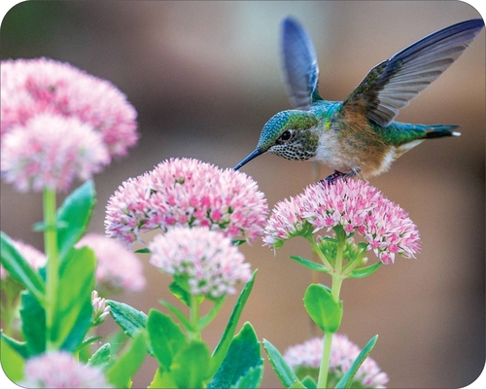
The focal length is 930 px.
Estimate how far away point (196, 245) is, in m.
0.330
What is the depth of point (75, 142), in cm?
32.0
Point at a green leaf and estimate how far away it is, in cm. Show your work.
Pixel: (230, 327)
Edge pixels: (210, 375), (255, 270)
Span in pixels = sqrt((255 - 210)**2 + (375 - 270)**2) = 114 px
True span ~ 4.4 cm
Depth = focal length * true span / span in pixels = 930 * 4.4 / 114 = 35.9 cm
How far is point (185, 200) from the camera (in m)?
0.350
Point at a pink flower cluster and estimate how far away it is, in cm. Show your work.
Pixel: (187, 201)
Edge pixels: (107, 205), (264, 199)
Span in pixels = sqrt((264 - 107)**2 + (205 - 199)**2) = 157 px
True span ~ 6.0 cm
Depth = focal length * true span / span in pixels = 930 * 6.0 / 157 = 35.5 cm
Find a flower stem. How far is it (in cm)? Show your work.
Pixel: (52, 263)
Edge pixels: (50, 189), (52, 348)
Span in pixels = sqrt((52 - 50)**2 + (348 - 189)**2) = 159 px
True span ~ 5.7 cm
Depth = focal length * true span / span in pixels = 930 * 5.7 / 159 = 33.3 cm
